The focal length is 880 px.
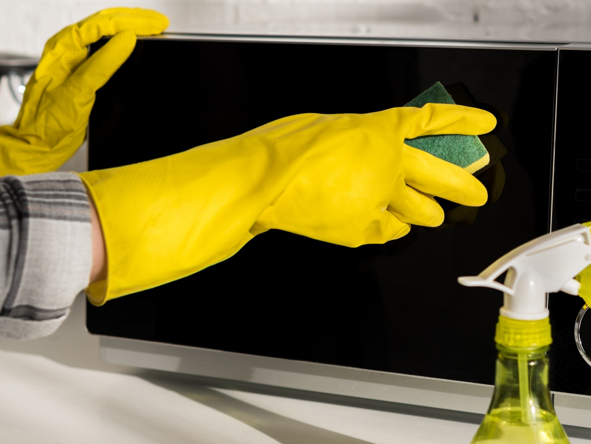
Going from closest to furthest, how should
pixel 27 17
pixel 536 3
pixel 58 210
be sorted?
pixel 58 210, pixel 536 3, pixel 27 17

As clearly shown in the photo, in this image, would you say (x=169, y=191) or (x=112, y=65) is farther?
(x=112, y=65)

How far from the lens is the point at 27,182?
0.49 m

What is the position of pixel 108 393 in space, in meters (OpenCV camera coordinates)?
(-0.18, 0.17, 0.85)

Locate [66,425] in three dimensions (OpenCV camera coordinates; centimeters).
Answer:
(-20, 18, 77)

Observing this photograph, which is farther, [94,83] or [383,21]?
[383,21]

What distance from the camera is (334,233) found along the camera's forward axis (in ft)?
2.16

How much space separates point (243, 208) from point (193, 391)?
33 cm

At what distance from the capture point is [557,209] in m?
0.69

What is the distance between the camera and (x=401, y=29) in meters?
1.11

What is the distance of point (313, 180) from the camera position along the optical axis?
2.04 ft

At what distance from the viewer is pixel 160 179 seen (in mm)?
554

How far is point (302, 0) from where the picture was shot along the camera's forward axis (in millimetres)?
1191

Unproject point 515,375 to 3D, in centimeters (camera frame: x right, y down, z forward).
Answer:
(13, 9, 52)

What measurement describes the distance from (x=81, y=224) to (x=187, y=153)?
0.13m

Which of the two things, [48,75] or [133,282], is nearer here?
[133,282]

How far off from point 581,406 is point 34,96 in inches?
23.1

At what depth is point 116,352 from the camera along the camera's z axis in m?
0.89

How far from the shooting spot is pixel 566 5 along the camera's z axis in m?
1.06

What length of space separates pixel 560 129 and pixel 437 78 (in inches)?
4.1

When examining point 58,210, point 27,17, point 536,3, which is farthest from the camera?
point 27,17

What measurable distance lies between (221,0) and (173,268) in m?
0.76

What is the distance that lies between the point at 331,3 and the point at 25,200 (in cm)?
78
